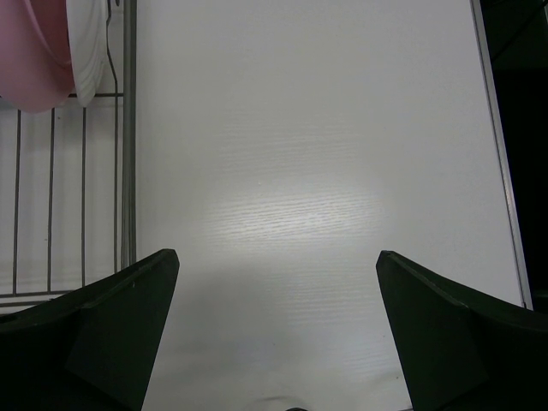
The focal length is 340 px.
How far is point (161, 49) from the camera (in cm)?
36.6
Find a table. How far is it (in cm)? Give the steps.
Position in the image: (291, 214)
Opposite edges: (137, 205), (505, 205)
Apparent size = 505 - 137 = 368 px
Real size ≈ 41.7 cm
Distance from the camera = focal length × real size / apparent size = 340 × 41.7 / 368 = 38.5 cm
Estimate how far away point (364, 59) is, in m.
0.396
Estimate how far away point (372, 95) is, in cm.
39.1
